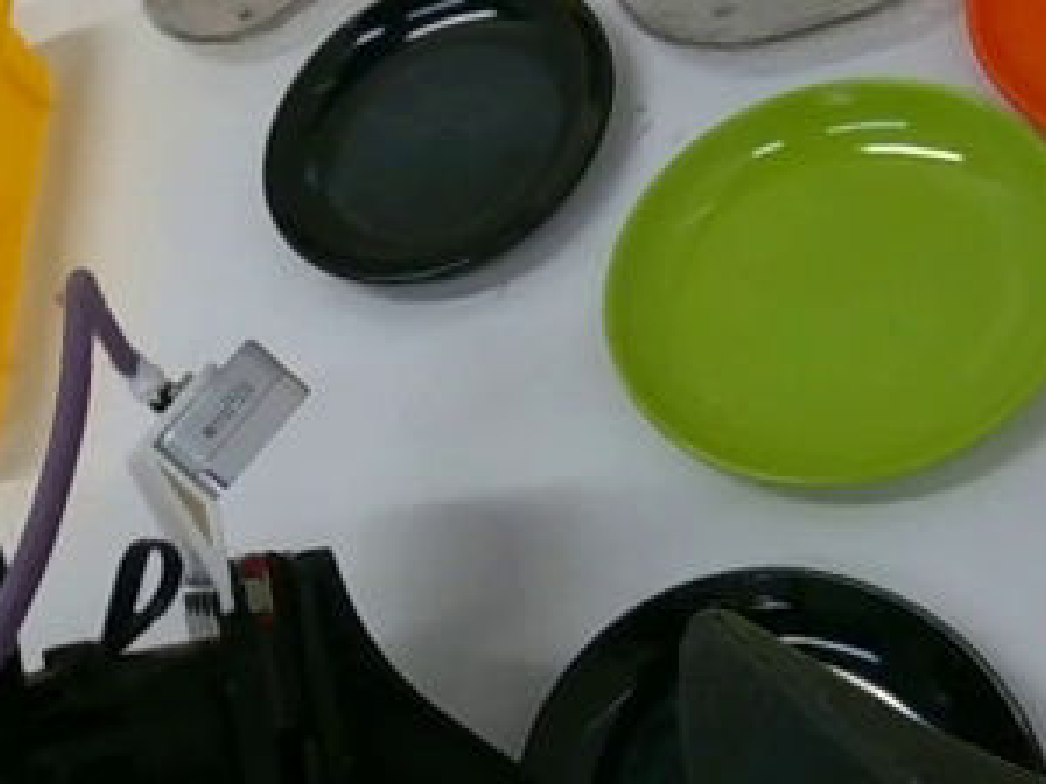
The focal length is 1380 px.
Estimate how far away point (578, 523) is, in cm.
47.1
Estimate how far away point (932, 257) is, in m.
0.449
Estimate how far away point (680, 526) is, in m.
0.454
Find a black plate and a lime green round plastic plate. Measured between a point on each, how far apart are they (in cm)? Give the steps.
Black plate: pixel (435, 127), depth: about 56.2 cm
Lime green round plastic plate: pixel (848, 281), depth: about 45.9 cm
Difference in the image plane: about 15.1 cm
Depth difference = 56.2 - 45.9 = 10.3 cm
Distance = sqrt(difference in the image plane^2 + depth difference^2) = sqrt(15.1^2 + 10.3^2) = 18.3 cm
